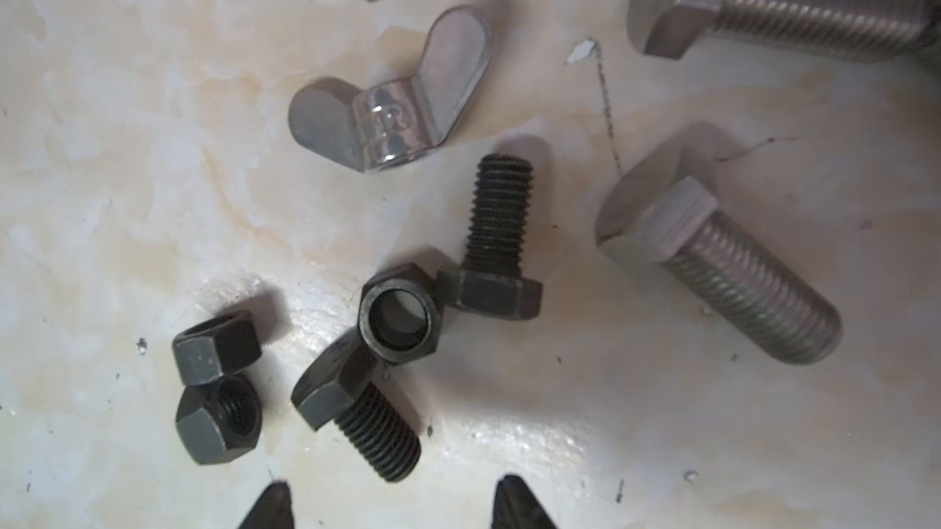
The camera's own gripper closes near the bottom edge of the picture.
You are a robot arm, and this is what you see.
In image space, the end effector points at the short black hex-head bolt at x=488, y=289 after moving up.
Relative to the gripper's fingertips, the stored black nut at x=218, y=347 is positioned 4.5 centimetres to the left, 0.9 centimetres up and 3.5 centimetres forward.
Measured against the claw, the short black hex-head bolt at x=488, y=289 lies right.
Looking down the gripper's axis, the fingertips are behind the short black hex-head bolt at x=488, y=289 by 2.8 centimetres.
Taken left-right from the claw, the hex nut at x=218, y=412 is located 4.7 centimetres to the left.
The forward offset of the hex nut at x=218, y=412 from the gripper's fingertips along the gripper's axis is 3.2 centimetres.
